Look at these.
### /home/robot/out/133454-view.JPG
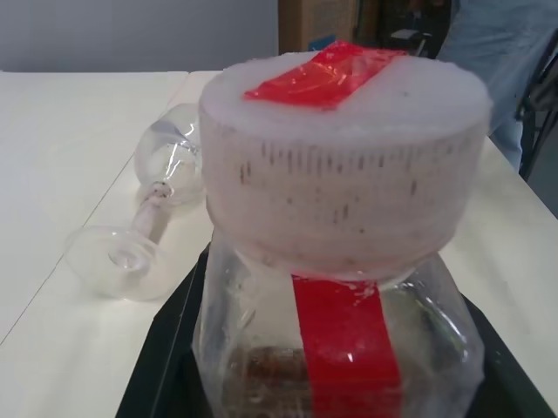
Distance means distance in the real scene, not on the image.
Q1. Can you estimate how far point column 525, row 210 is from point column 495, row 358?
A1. about 31.7 cm

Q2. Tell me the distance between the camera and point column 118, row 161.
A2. about 36.7 cm

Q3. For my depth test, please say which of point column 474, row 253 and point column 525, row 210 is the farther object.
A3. point column 525, row 210

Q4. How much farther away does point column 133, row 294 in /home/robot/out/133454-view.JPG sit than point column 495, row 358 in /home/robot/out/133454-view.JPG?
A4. about 17.4 cm

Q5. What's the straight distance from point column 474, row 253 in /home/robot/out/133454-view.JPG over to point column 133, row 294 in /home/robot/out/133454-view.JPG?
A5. about 25.9 cm

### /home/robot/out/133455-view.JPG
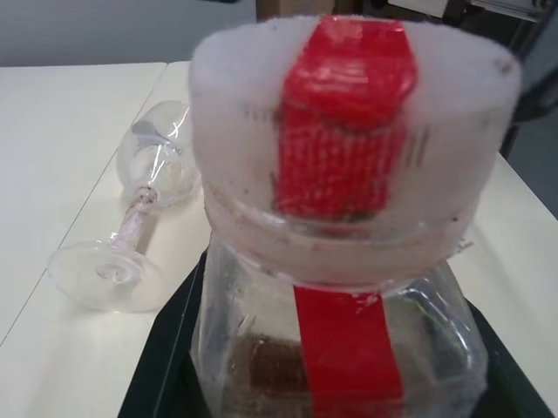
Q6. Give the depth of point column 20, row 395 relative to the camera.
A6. about 19.1 cm

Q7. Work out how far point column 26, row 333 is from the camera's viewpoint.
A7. about 21.8 cm

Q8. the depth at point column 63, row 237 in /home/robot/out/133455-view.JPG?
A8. about 27.8 cm

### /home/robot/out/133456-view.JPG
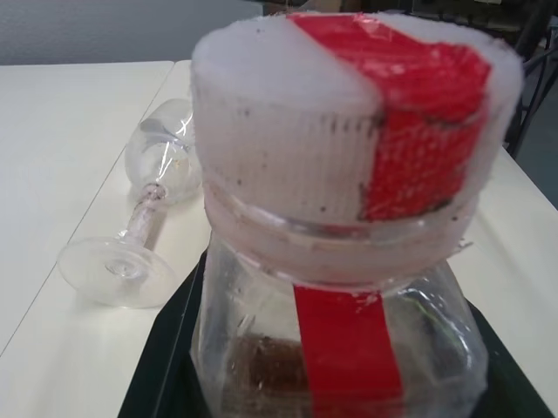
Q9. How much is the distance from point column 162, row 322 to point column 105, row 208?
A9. about 27.0 cm

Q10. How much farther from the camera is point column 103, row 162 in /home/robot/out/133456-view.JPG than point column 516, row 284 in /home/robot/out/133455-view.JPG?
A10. 10.7 cm

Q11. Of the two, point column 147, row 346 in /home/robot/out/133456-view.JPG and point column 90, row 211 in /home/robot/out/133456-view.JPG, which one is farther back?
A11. point column 90, row 211 in /home/robot/out/133456-view.JPG

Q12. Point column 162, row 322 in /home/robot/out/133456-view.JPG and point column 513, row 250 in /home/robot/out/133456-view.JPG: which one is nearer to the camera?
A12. point column 162, row 322 in /home/robot/out/133456-view.JPG

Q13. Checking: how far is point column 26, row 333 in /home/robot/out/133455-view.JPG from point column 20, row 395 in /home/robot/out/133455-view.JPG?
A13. about 4.0 cm

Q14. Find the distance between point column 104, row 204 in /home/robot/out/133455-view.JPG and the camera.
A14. about 30.5 cm

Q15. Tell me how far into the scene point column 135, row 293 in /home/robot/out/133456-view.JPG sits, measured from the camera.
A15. about 23.6 cm

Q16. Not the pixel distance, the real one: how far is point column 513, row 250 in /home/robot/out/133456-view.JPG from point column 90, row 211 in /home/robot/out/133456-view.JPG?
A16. about 35.4 cm

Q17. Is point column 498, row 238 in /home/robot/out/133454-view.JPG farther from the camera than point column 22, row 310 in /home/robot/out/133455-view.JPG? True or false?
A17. true

